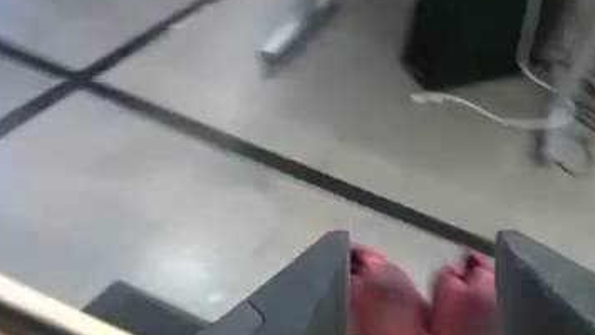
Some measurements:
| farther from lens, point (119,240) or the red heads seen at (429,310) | Point (119,240) |
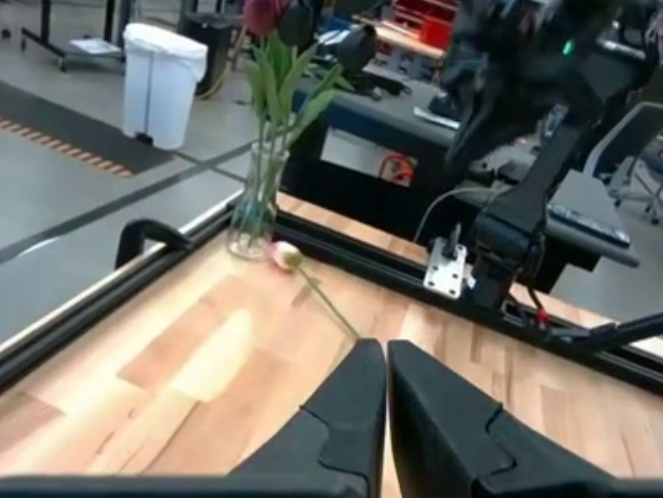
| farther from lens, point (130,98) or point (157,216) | Point (130,98) |
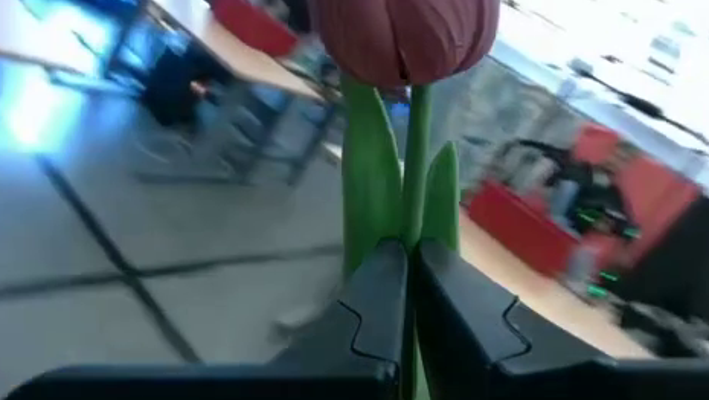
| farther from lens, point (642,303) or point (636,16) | Point (636,16) |
